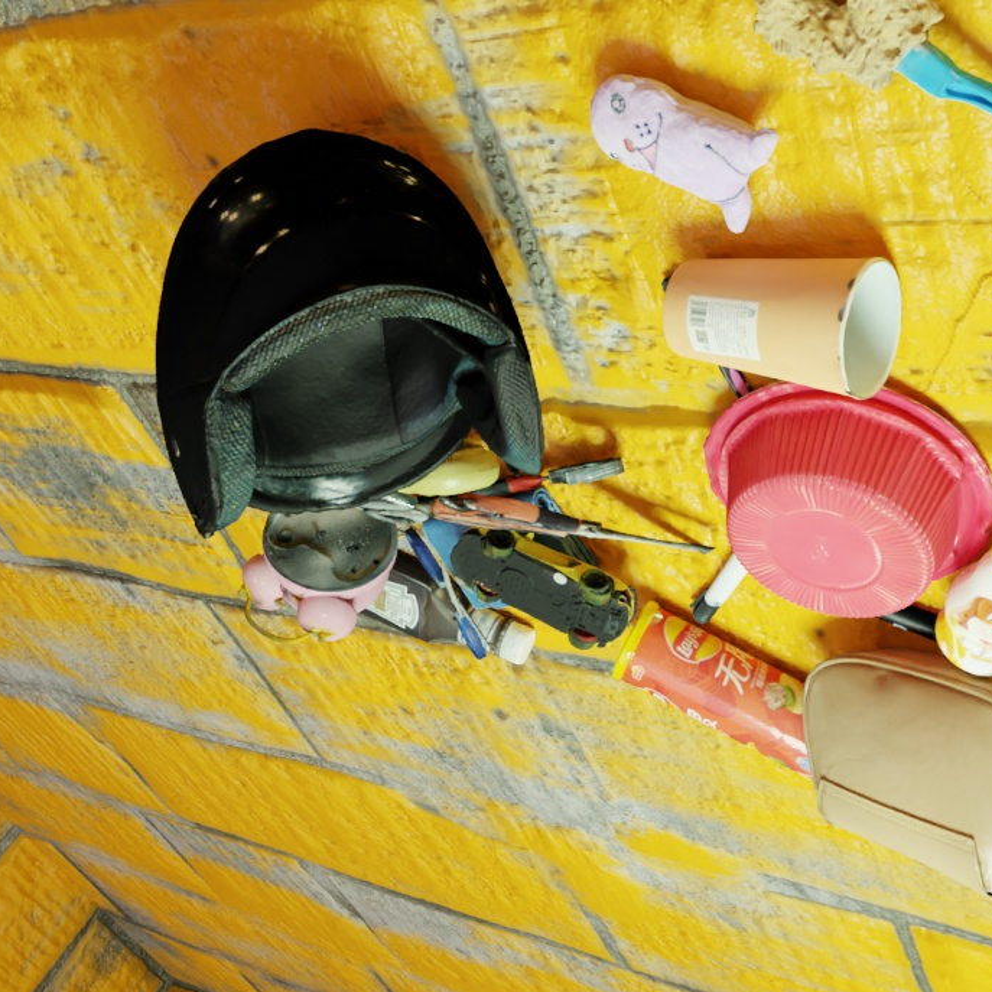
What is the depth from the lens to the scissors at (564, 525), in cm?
97.4
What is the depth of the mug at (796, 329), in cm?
76.6
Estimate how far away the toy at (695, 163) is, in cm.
73.0
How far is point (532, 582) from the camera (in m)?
1.034
